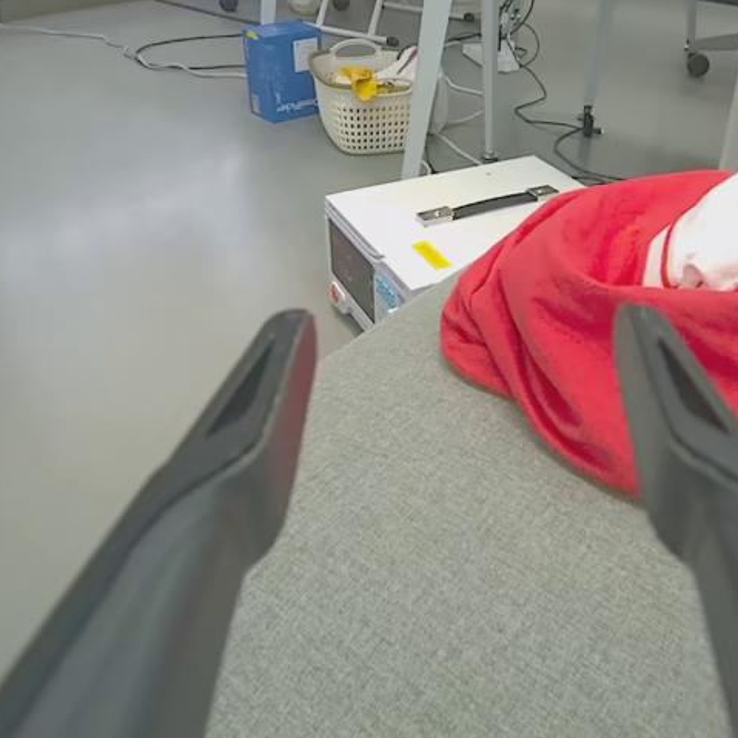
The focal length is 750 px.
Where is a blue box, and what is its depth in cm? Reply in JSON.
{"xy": [282, 42], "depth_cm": 151.1}
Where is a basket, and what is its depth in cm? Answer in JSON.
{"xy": [364, 124], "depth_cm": 138.5}
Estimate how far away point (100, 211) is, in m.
1.28
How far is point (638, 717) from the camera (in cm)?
20.7
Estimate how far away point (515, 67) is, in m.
1.95
